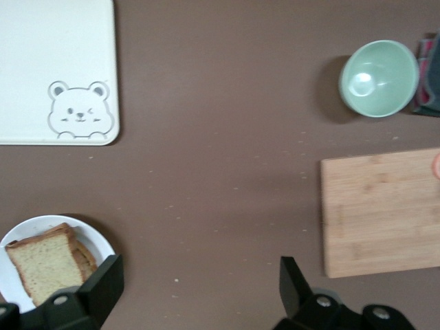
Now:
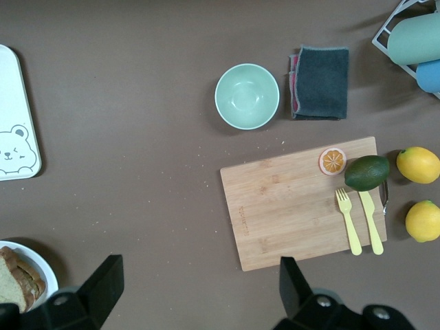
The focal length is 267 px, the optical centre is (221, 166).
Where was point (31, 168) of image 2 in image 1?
[105, 135]
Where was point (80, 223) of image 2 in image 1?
[152, 204]
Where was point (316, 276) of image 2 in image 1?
[406, 291]
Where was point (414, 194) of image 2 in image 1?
out of view
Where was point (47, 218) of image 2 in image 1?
[113, 196]
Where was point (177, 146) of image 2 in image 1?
[278, 128]
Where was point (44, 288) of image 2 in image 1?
hidden
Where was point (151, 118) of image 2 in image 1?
[254, 93]
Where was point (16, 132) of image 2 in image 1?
[95, 90]
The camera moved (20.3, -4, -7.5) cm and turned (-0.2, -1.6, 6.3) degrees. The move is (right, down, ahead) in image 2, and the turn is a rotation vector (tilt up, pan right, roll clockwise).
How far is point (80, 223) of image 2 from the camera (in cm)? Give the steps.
Same point in image 1: (152, 204)
Lens distortion: small
With the camera's turn undone = (152, 204) rotated by (0.2, 1.6, -6.3) degrees = (164, 210)
Shift in x = 164 - 80 = 84 px
Pixels from centre = 164 - 221 = -57 px
Depth = (focal length * move right - pixels from centre * move ahead) / shift = (267 * 20.3 - (-57) * (-7.5)) / 84 = (5420.1 - 427.5) / 84 = 4992.6 / 84 = 59.4 cm
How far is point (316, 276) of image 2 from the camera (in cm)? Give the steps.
Same point in image 1: (406, 291)
Lens distortion: small
With the camera's turn undone = (406, 291) rotated by (0.2, 1.6, -6.3) degrees = (430, 271)
Shift in x = 430 - 316 = 114 px
Pixels from centre = 430 - 221 = 209 px
Depth = (focal length * move right - pixels from centre * move ahead) / shift = (267 * 20.3 - 209 * (-7.5)) / 114 = (5420.1 - (-1567.5)) / 114 = 6987.6 / 114 = 61.3 cm
